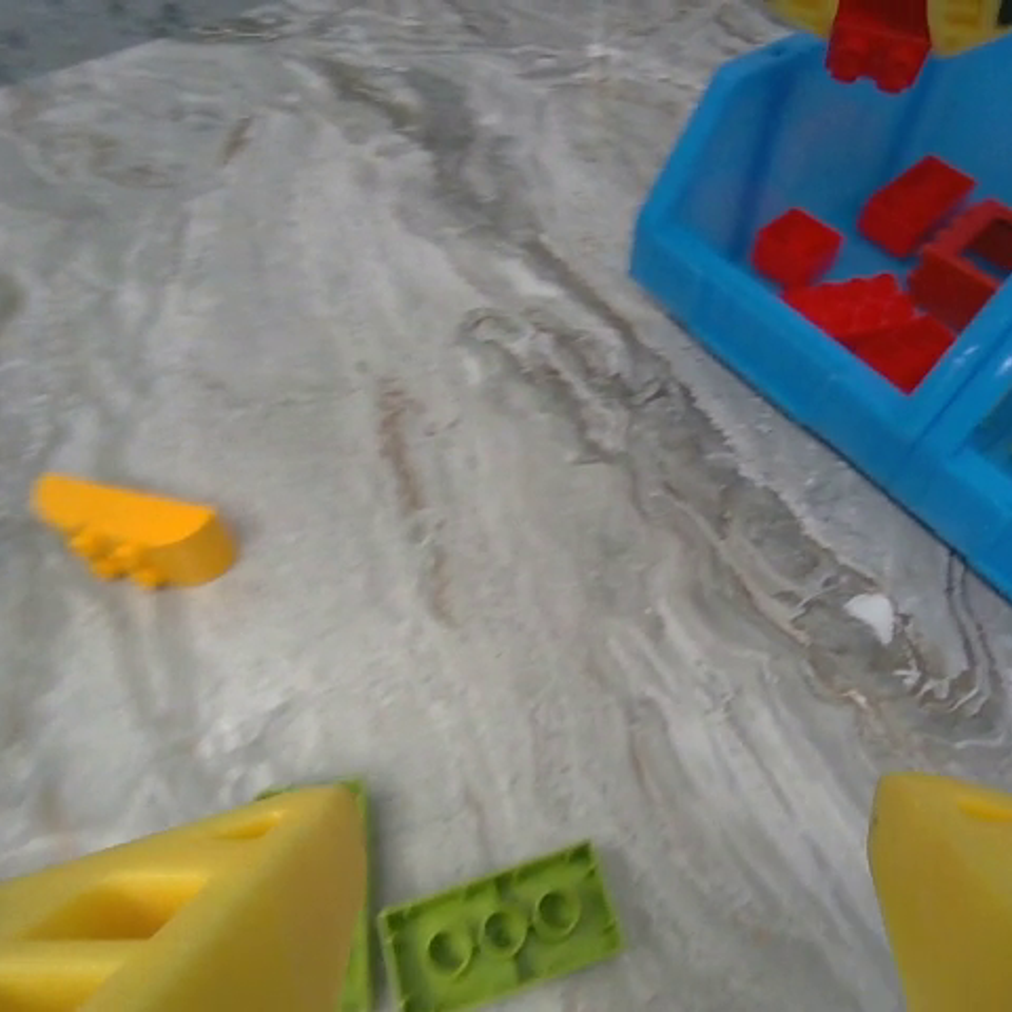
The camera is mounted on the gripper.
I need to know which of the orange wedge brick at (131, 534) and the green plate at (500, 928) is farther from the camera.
The orange wedge brick.
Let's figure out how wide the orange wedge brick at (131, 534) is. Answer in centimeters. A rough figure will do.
3 cm.
